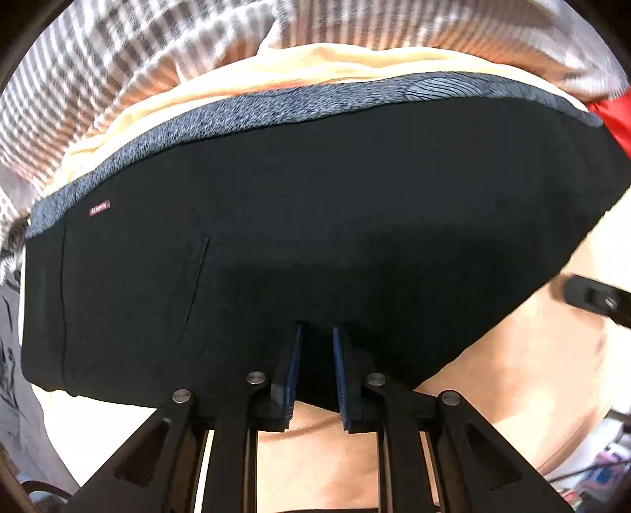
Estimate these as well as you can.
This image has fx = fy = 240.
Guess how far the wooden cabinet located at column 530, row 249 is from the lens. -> not in view
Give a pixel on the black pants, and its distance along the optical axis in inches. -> column 316, row 221, 5.9 in
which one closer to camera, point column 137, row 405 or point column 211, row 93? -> point column 137, row 405
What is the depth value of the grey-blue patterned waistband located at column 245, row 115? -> 6.6 in
